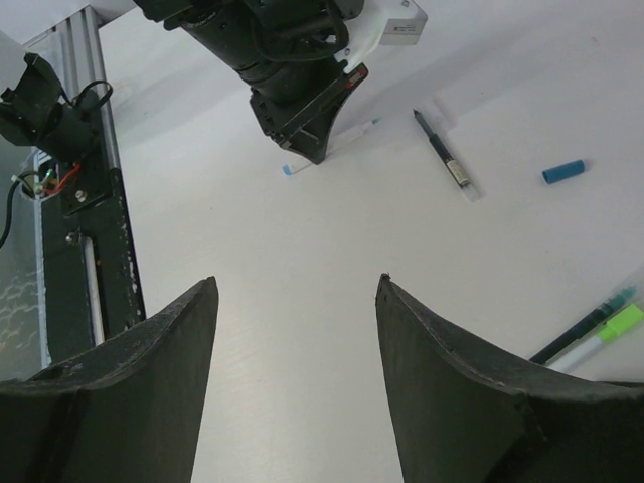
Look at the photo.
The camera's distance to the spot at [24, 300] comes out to 496 millimetres.
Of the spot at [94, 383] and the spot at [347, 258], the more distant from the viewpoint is the spot at [347, 258].
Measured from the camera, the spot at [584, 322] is 334 millimetres away.
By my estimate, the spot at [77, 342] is 452 millimetres from the camera.
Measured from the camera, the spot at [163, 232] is 481 millimetres away.
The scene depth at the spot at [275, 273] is 424 millimetres.
